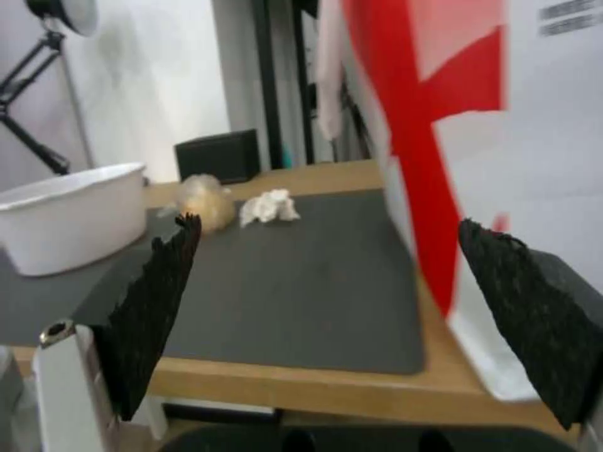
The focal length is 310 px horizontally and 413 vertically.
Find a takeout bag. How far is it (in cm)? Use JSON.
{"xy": [502, 126], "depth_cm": 16.2}
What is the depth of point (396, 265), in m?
0.339
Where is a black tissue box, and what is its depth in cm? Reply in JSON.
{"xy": [217, 157], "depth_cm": 81.1}
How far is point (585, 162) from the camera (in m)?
0.156
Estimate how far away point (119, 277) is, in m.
0.082
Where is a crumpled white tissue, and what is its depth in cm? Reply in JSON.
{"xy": [271, 207], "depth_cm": 50.4}
